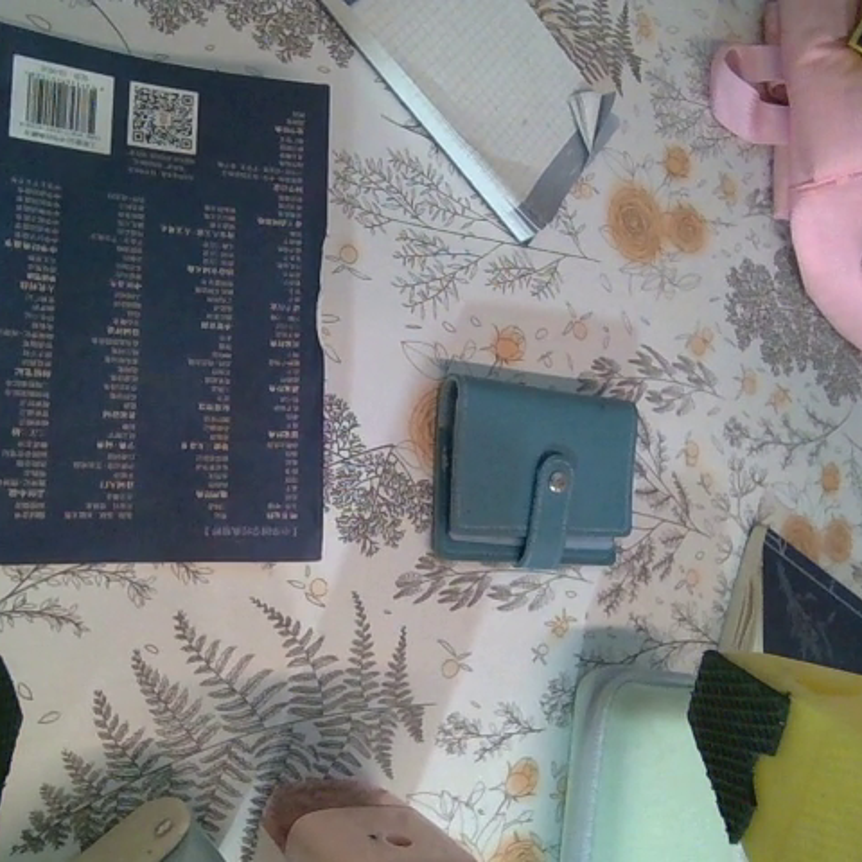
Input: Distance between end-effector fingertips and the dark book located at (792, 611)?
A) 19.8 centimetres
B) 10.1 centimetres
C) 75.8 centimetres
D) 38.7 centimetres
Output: D
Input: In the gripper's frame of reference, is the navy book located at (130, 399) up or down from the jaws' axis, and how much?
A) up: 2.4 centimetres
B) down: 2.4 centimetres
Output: B
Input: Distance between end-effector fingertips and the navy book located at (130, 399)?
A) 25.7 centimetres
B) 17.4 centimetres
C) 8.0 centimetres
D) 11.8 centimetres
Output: B
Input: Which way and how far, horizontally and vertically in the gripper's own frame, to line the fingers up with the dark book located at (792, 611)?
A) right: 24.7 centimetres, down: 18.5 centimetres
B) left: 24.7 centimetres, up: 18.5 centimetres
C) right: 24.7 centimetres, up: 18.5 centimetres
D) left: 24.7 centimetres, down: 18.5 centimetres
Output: A
